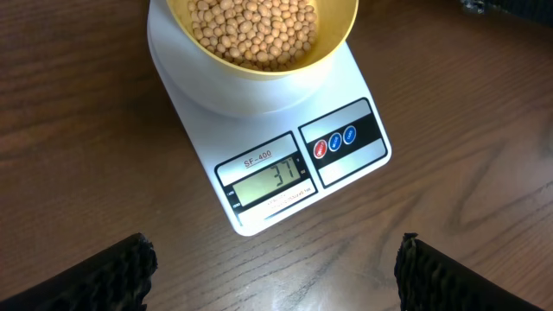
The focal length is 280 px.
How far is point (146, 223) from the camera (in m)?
0.220
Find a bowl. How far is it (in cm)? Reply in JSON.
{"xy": [339, 25], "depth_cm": 18.8}
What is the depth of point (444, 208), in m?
0.273
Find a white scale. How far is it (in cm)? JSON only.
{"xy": [282, 152], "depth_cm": 22.5}
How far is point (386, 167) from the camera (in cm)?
26.5
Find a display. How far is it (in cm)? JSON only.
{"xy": [279, 174], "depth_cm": 22.6}
